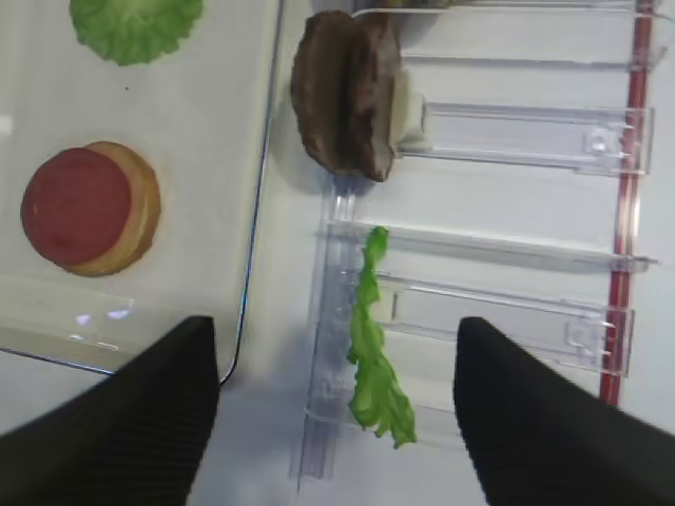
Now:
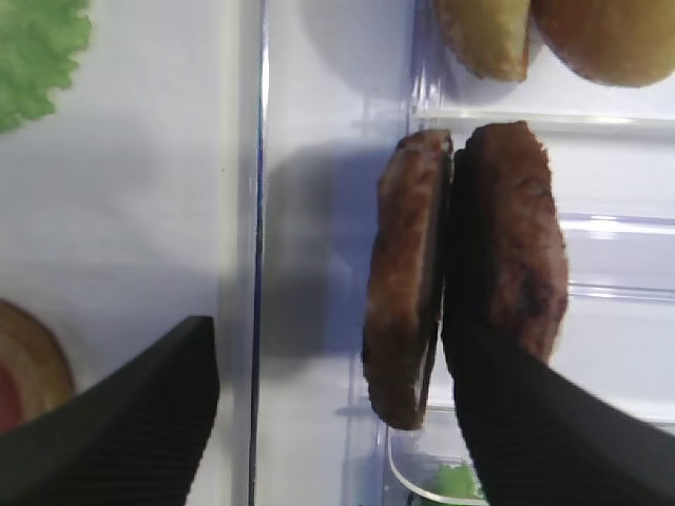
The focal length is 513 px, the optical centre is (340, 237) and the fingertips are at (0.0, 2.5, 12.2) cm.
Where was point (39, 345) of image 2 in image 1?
[147, 171]
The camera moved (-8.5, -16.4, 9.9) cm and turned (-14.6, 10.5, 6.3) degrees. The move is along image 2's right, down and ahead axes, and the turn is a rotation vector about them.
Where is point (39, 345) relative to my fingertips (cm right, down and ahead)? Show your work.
Match in image 1: (147, 171)
Lens distortion: small
Corrected for the turn = (147, 171) rotated by (14.6, -10.5, -6.3) degrees = (-3, 48)
Shift in y = 48 - 345 = -297 px
Pixels from centre = 48 - 237 = -189 px
Depth = (focal length * move down - pixels from centre * move ahead) / shift = (513 * (-16.4) - (-189) * 9.9) / (-297) = (-8413.2 - (-1871.1)) / (-297) = -6542.1 / (-297) = 22.0 cm
Right of the camera ≈ -12.7 cm
Down from the camera ≈ 4.6 cm
Offset = (right, down, depth) - fingertips = (-12.7, 4.6, 22.0) - (0.0, 2.5, 12.2) = (-12.7, 2.1, 9.8) cm
Between the fingers? no
